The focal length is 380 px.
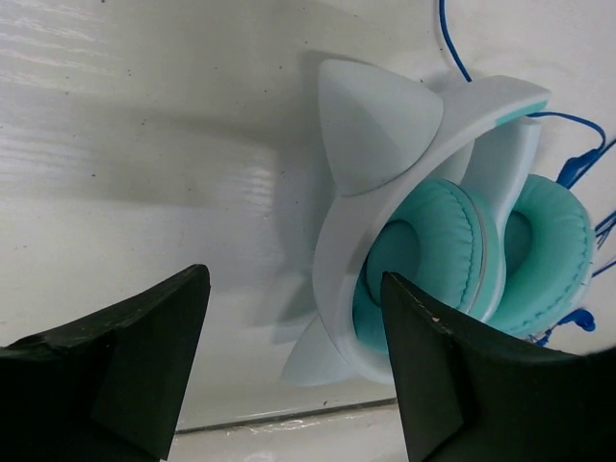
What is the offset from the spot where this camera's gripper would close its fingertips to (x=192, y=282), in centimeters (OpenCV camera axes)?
(-3.5, 0.0, -1.6)

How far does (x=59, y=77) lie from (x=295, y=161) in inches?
3.72

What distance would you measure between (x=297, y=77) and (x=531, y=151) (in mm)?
99

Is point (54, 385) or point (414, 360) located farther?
point (414, 360)

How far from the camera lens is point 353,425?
0.334 meters

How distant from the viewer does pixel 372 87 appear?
0.142m

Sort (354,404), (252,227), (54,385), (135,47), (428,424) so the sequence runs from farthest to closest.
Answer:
(354,404), (252,227), (135,47), (428,424), (54,385)

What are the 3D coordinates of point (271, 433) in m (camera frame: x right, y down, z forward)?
(-0.029, 0.157, 0.297)

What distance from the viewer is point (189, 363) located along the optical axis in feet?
0.429

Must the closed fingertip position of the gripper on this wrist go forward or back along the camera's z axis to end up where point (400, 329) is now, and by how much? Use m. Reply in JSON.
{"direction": "back", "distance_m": 0.031}

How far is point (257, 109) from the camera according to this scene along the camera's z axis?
0.157 meters

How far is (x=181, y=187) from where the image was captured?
16.5cm

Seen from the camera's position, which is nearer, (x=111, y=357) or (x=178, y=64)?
(x=111, y=357)

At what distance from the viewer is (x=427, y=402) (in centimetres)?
9.3

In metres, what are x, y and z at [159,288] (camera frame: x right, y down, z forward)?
(-0.047, 0.017, 0.119)

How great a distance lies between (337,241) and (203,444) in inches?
8.32

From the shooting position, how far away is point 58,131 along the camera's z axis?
0.137m

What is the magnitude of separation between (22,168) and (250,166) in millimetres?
87

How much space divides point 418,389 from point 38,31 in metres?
0.158

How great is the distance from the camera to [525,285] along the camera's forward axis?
0.172 m

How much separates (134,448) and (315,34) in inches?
5.86

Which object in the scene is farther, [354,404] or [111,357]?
[354,404]

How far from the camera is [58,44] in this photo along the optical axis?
12.3 centimetres

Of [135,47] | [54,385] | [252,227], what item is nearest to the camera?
[54,385]

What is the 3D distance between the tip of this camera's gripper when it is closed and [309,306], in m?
0.091

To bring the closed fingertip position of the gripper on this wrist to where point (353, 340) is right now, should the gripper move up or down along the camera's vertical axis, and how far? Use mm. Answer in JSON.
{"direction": "down", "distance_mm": 32}

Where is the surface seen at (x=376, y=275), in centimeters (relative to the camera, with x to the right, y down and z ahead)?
(3.1, 1.9, 17.3)
